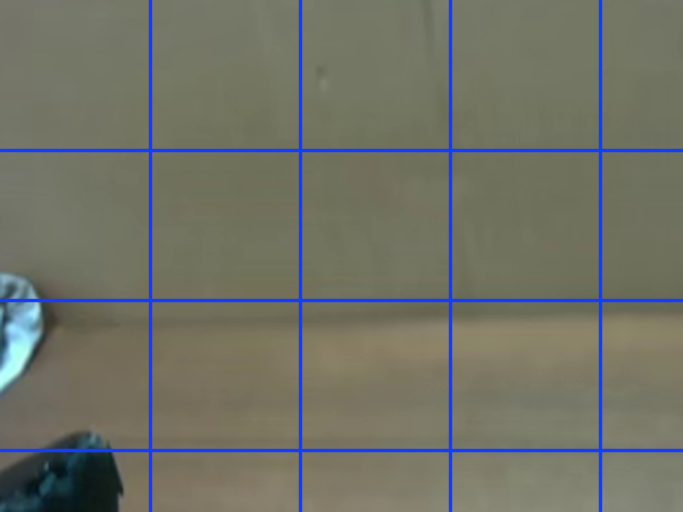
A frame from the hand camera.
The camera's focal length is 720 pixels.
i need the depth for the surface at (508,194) Roughly 24.9 inches.
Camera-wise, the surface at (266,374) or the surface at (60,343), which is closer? The closer one is the surface at (266,374).
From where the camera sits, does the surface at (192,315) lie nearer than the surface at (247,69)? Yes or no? no
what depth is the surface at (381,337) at Depth: 27.5 inches.
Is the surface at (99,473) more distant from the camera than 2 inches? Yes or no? yes
